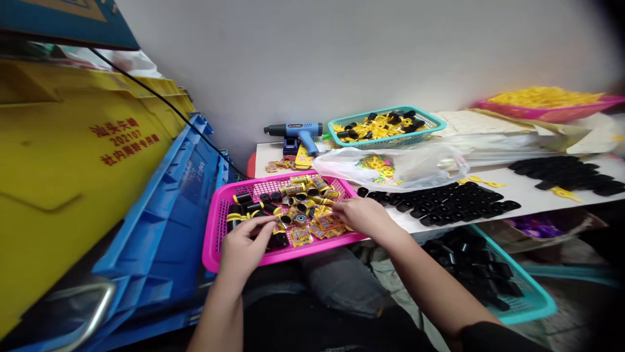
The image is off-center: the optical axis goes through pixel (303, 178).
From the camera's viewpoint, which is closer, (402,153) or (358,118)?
(402,153)

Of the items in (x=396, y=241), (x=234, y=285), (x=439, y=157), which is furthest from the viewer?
(x=439, y=157)

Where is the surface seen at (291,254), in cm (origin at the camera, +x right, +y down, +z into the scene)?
(-2.2, 18.4, 27.8)

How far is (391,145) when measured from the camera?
558 mm

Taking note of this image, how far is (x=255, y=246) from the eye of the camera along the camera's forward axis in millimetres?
223

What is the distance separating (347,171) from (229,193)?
339mm

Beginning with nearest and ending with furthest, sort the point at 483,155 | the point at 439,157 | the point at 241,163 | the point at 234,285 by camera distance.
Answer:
1. the point at 234,285
2. the point at 439,157
3. the point at 483,155
4. the point at 241,163

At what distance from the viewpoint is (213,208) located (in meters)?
0.368

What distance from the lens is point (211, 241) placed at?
1.006ft

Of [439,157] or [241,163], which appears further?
[241,163]

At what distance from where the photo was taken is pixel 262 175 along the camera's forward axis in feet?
1.881

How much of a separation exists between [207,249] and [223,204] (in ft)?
0.469

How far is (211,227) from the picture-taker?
0.331 metres

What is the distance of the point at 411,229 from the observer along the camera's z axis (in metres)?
0.410

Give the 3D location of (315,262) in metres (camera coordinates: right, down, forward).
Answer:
(0.029, 0.267, 0.366)

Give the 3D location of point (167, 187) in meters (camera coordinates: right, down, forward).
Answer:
(-0.271, 0.025, 0.305)

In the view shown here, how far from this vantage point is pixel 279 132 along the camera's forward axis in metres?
0.656

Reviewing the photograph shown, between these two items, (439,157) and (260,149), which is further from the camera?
(260,149)

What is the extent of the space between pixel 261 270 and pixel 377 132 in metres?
0.656

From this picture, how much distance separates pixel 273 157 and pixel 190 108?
334 mm

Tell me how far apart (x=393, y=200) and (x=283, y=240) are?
0.344m

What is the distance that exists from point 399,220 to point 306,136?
1.654ft

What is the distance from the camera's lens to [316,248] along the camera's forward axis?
28.4 cm
